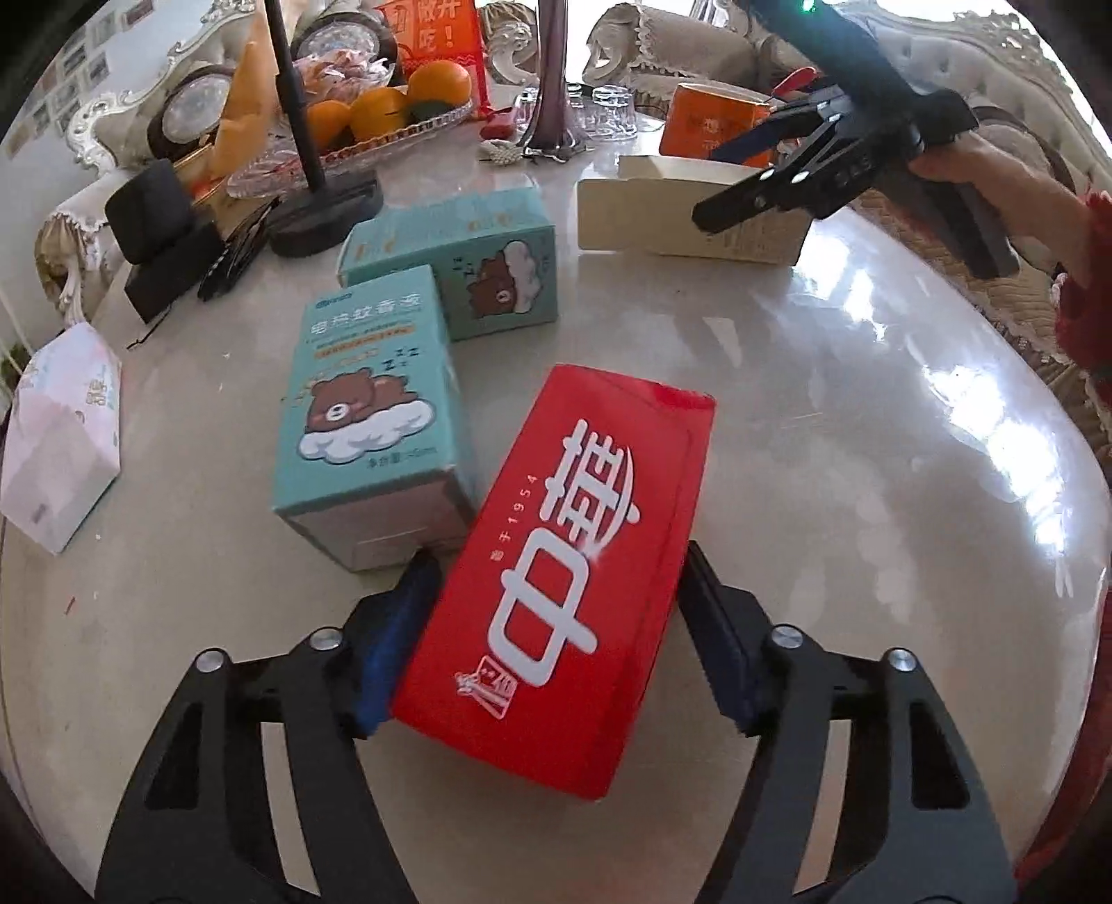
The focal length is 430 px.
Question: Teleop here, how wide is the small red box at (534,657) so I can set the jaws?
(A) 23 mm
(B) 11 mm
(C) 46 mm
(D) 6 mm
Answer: C

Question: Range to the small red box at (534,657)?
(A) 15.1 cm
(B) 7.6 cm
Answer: B

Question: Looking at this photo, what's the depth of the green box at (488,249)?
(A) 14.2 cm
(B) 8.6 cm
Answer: A

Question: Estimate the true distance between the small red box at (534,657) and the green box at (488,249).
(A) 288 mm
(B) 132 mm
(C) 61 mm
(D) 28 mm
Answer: B

